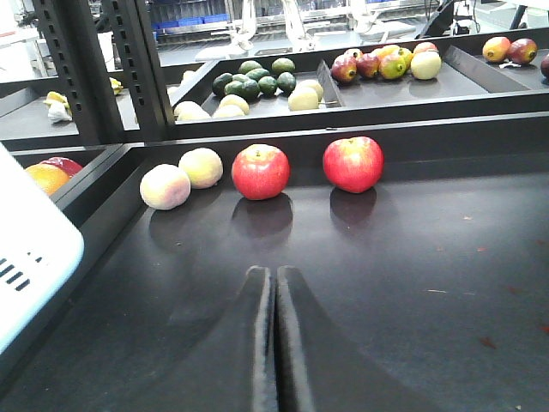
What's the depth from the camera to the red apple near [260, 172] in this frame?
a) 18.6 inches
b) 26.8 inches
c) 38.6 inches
b) 26.8 inches
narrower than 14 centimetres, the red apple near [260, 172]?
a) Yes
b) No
a) Yes
